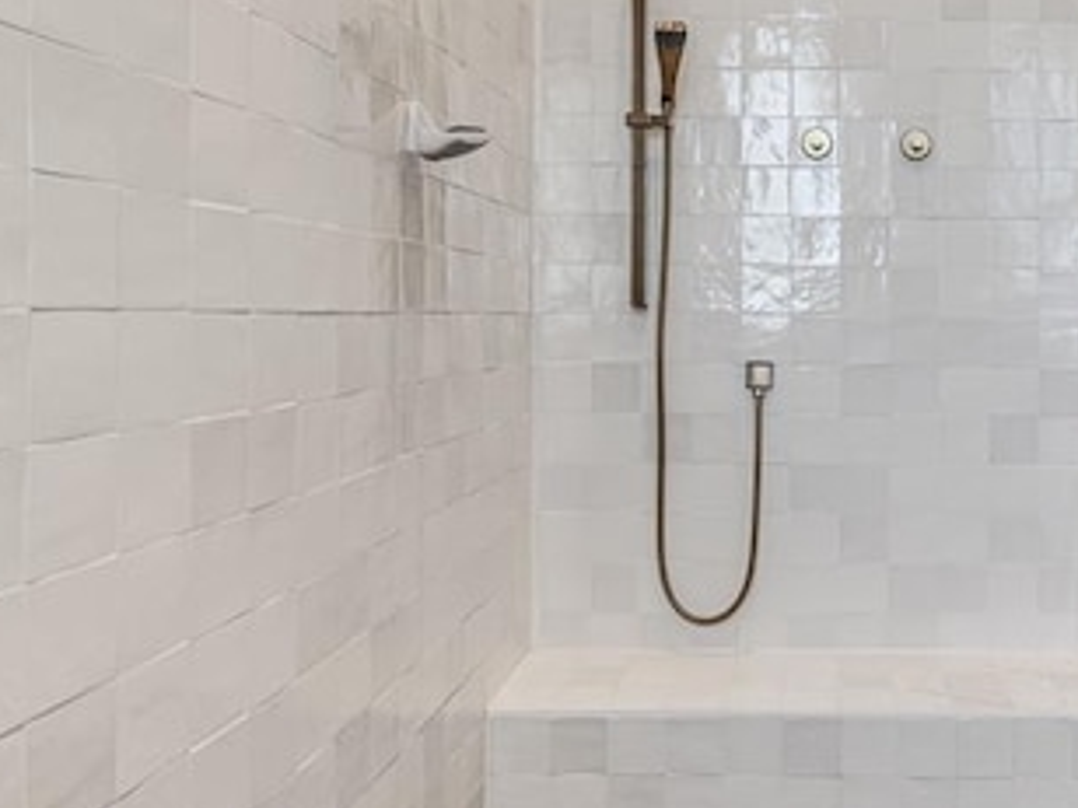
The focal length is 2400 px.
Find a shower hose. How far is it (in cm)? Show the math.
Position in the image: (659, 404)
Edges: (659, 134), (719, 624)
Span in the image = √((719 - 659)² + (624 - 134)²) = 494 px
Real span ≈ 82.7 cm
Distance = focal length · real span / span in the image = 2400 · 82.7 / 494 = 401.8 cm
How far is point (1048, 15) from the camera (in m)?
4.10
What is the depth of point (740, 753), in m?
3.66
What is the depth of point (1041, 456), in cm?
406.9
